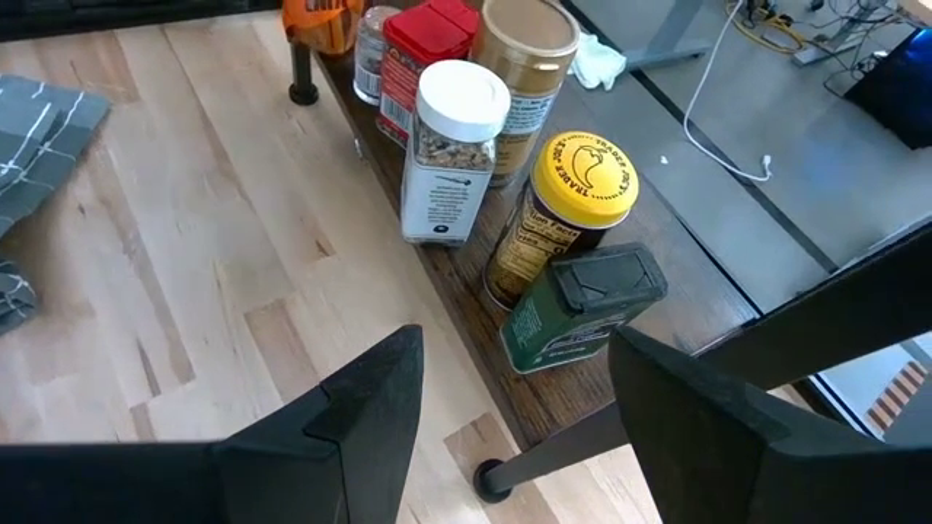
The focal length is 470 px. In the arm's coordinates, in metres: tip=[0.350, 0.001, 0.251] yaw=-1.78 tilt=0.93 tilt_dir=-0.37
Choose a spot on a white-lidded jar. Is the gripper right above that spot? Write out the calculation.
White-lidded jar: pixel (455, 146)
Where the gripper would land: (408, 485)
Offset right in the image ≈ -0.007 m, after correcting for the viewing angle (in raw pixels, the point is right of the landing spot)
Offset up in the image ≈ 0.126 m
Image right, in the arm's axes = (cos(yaw), sin(yaw)) = (cos(-1.78), sin(-1.78)) = (-0.208, -0.978)
Image up, in the arm's axes = (-sin(yaw), cos(yaw)) = (0.978, -0.208)
Move = offset right × image right + offset up × image up = -0.007 × (-0.208, -0.978) + 0.126 × (0.978, -0.208) = (0.125, -0.019) m
Goal = tip + move = (0.350, 0.001) + (0.125, -0.019) = (0.475, -0.018) m
Length of the move = √(0.125² + (-0.019)²) = 0.126 m
Lined up (within 0.02 m)? 0.126 ≥ 0.02, so no
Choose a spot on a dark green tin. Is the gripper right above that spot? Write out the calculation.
Dark green tin: pixel (581, 304)
Where the gripper would land: (408, 485)
Offset right in the image ≈ 0.052 m
Offset up in the image ≈ 0.052 m
Image right, in the arm's axes = (cos(yaw), sin(yaw)) = (cos(-1.78), sin(-1.78)) = (-0.208, -0.978)
Image up, in the arm's axes = (-sin(yaw), cos(yaw)) = (0.978, -0.208)
Move = offset right × image right + offset up × image up = 0.052 × (-0.208, -0.978) + 0.052 × (0.978, -0.208) = (0.040, -0.062) m
Goal = tip + move = (0.350, 0.001) + (0.040, -0.062) = (0.390, -0.061) m
Length of the move = √(0.040² + (-0.062)²) = 0.074 m
Lined up (within 0.02 m)? 0.074 ≥ 0.02, so no
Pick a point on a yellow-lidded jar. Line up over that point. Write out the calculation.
Yellow-lidded jar: pixel (571, 205)
Where the gripper would land: (408, 485)
Offset right in the image ≈ 0.043 m
Offset up in the image ≈ 0.089 m
Image right, in the arm's axes = (cos(yaw), sin(yaw)) = (cos(-1.78), sin(-1.78)) = (-0.208, -0.978)
Image up, in the arm's axes = (-sin(yaw), cos(yaw)) = (0.978, -0.208)
Move = offset right × image right + offset up × image up = 0.043 × (-0.208, -0.978) + 0.089 × (0.978, -0.208) = (0.078, -0.061) m
Goal = tip + move = (0.350, 0.001) + (0.078, -0.061) = (0.428, -0.060) m
Length of the move = √(0.078² + (-0.061)²) = 0.099 m
Lined up already (within 0.02 m)? 0.099 ≥ 0.02, so no
